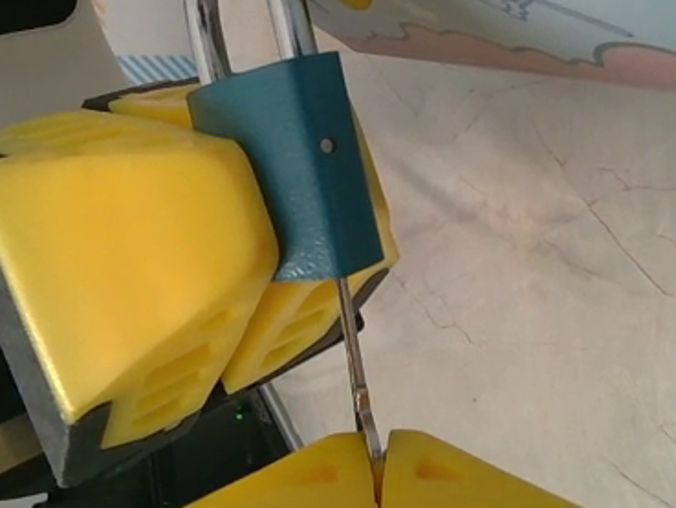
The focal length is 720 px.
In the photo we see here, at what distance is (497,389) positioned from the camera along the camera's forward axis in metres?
0.230

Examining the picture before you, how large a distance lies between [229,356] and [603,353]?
4.53 inches

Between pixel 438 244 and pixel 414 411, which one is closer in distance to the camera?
pixel 438 244

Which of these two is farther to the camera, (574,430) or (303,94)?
(574,430)

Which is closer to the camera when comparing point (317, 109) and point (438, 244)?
point (317, 109)

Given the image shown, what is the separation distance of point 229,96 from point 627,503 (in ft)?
0.485

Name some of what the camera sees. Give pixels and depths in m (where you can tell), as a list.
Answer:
- small blue-teal padlock [301, 171]: 0.082 m
- thin dark key [358, 365]

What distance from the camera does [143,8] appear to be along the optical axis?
2.206 ft

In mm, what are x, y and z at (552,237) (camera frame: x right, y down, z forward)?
(59, -5, 195)

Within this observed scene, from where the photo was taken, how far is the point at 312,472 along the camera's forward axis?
8.2 cm

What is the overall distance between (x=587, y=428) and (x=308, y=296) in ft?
0.396

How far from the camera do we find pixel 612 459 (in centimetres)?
18.2

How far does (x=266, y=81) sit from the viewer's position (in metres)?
0.082

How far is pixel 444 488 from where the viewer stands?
78mm

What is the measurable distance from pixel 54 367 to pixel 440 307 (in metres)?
0.187

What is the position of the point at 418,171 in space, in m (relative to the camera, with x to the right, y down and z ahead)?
(0.030, -0.031, 0.265)

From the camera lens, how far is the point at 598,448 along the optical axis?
0.187 metres

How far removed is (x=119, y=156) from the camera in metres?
0.083
